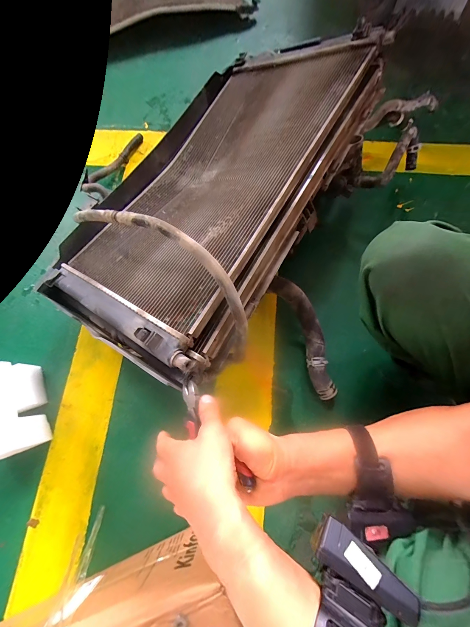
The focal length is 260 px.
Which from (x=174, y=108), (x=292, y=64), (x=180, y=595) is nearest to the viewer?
(x=180, y=595)

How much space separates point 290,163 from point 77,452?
2.300 feet

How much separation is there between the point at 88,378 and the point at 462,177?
110.8cm

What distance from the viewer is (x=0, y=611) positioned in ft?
1.523

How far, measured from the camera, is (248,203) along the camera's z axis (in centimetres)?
44.9

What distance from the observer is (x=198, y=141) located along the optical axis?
2.112ft

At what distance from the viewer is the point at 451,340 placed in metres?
0.290

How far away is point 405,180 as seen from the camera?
0.734 m

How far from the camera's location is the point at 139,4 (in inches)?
34.61

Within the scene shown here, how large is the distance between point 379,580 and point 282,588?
0.226 feet

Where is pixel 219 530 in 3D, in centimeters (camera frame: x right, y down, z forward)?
(-1.2, 16.6, 19.8)

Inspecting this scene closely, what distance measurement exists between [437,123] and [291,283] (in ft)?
2.424

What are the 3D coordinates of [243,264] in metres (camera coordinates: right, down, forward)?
(0.013, -0.076, 0.397)

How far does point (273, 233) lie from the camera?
0.423 meters

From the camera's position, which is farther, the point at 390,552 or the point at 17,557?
the point at 17,557

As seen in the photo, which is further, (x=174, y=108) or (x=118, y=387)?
(x=174, y=108)

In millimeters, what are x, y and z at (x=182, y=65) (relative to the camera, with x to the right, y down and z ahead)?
(-195, -918, 959)

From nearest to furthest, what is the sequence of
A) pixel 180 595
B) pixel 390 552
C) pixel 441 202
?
pixel 390 552 < pixel 180 595 < pixel 441 202

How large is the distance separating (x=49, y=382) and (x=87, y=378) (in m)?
0.088

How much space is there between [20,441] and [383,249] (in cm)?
70.9

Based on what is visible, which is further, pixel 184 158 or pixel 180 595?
pixel 184 158

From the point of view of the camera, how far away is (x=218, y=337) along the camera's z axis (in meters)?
0.393

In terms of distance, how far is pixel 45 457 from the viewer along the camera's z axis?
551 millimetres
